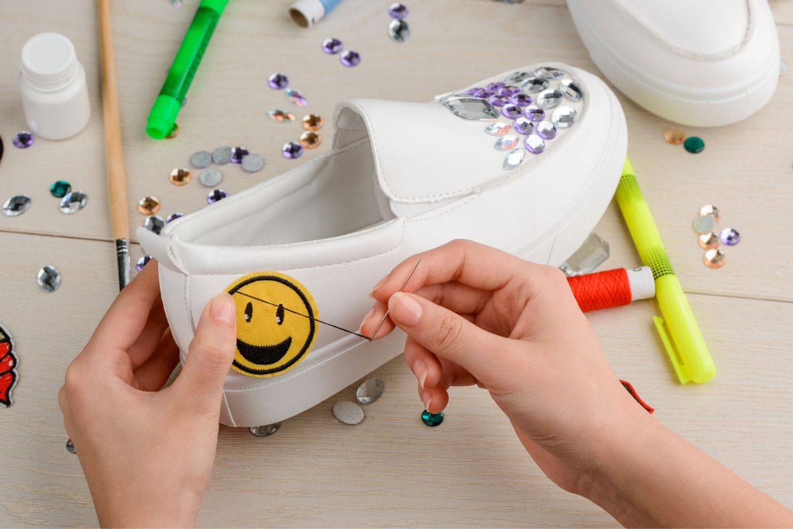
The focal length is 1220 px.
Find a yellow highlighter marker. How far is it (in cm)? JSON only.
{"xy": [665, 287], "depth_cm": 63.0}
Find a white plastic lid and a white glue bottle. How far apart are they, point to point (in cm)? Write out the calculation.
White plastic lid: pixel (48, 60), depth ≈ 63.4 cm
White glue bottle: pixel (53, 87), depth ≈ 64.7 cm
Offset in the image plane ≈ 1.2 cm
Depth offset = 64.7 - 63.4 = 1.3 cm
Straight-line distance = √(offset in the image plane² + depth offset²) = √(1.2² + 1.3²) = 1.8 cm
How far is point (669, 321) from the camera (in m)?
0.62
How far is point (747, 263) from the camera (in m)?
0.65
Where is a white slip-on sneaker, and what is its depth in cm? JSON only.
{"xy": [387, 222], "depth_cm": 56.9}
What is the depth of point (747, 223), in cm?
66.4
